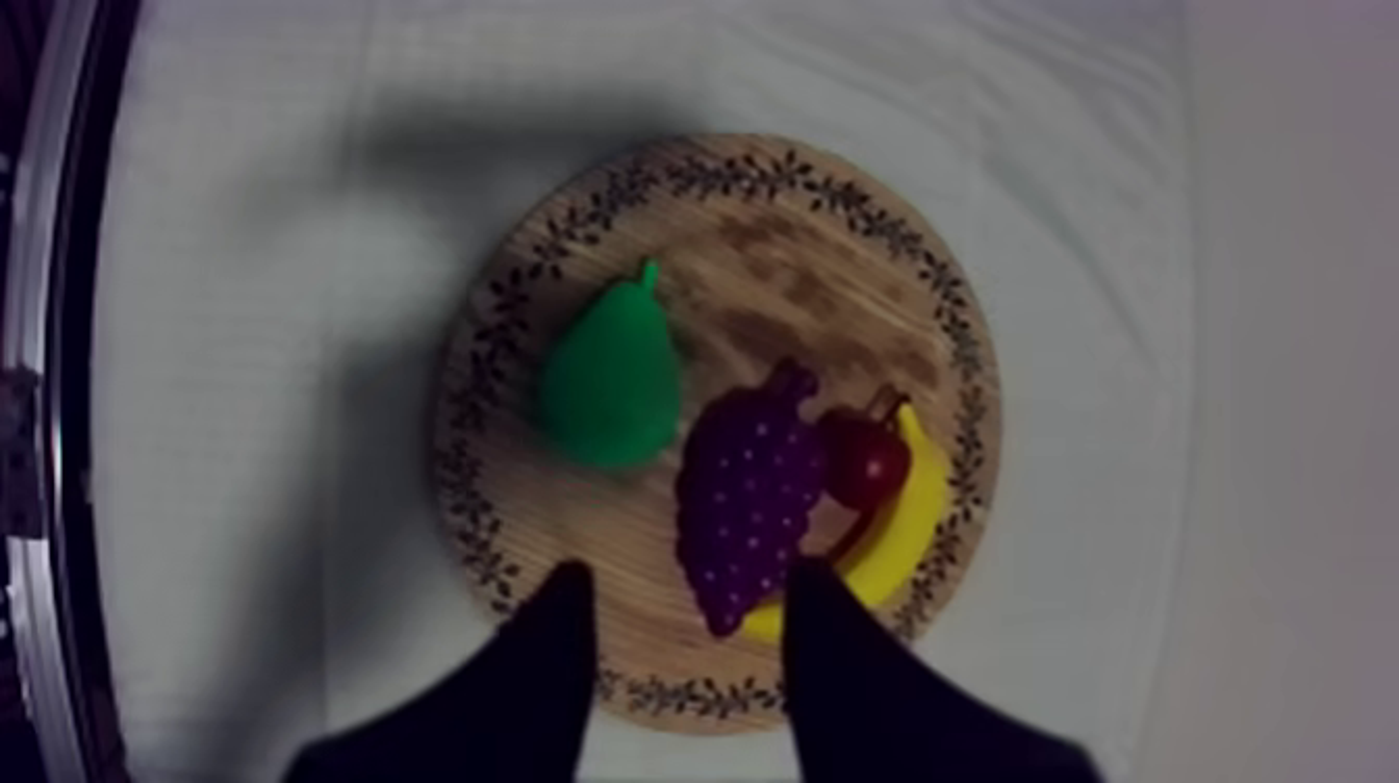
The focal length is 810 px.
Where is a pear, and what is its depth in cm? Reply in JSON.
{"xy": [613, 386], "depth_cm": 33.6}
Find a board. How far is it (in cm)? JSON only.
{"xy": [794, 250], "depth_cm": 40.5}
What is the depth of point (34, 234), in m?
0.28
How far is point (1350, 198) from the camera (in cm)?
39.7
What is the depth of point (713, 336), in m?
0.40
